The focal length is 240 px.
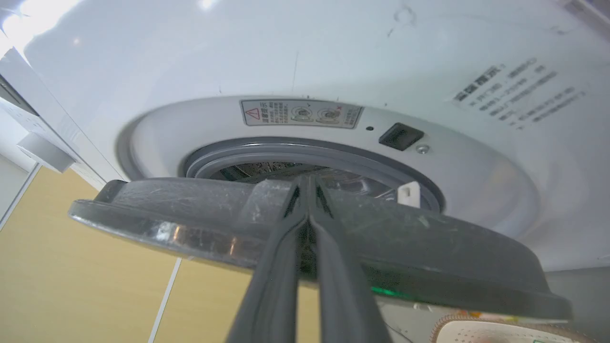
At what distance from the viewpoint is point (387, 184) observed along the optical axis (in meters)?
0.217

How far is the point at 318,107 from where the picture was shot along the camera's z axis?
153mm

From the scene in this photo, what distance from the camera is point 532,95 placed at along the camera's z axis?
100mm

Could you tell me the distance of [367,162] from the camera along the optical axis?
7.86 inches

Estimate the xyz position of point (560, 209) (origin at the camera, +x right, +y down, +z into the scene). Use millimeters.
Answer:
(229, 36, 197)

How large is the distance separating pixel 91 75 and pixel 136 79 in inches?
1.25

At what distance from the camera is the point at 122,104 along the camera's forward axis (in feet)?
0.506

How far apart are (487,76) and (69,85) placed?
239mm

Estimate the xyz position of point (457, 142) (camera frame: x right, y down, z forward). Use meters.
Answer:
(0.107, -0.019, 0.163)

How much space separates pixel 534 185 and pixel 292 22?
0.706 feet

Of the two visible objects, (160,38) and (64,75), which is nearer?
(160,38)

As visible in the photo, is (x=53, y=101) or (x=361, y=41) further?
(x=53, y=101)

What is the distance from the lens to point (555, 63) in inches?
3.36

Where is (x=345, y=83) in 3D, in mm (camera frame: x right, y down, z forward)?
(19, -41, 110)

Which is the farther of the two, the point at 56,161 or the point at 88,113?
the point at 56,161

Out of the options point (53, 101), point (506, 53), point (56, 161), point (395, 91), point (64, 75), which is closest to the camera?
point (506, 53)

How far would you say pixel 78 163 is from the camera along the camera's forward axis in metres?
0.287

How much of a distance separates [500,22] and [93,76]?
0.663ft

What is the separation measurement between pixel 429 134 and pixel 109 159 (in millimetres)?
313

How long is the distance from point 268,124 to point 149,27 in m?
0.091

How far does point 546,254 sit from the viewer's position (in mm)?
323

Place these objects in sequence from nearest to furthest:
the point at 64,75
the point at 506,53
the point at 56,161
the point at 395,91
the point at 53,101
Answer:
the point at 506,53
the point at 395,91
the point at 64,75
the point at 53,101
the point at 56,161

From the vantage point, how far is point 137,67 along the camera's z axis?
0.399 feet
